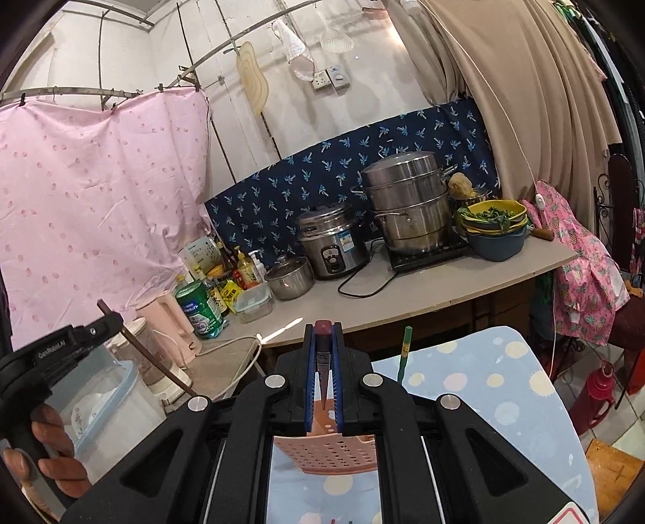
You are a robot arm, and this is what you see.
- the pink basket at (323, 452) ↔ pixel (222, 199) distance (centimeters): 122.1
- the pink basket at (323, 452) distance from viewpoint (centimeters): 28.6
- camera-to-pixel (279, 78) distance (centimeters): 98.8
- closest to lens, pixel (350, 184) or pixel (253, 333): pixel (253, 333)
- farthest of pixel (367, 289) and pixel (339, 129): pixel (339, 129)
